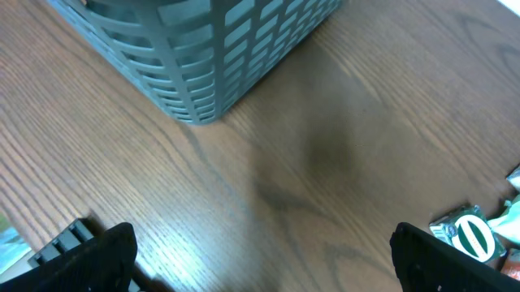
Query: How far is the basket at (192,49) from me, looking through this camera?
Result: 168 mm.
Query: For a straight-on approach to the basket, what lateral and vertical repositioning does the gripper need first?
Result: 44 mm left; 54 mm up.
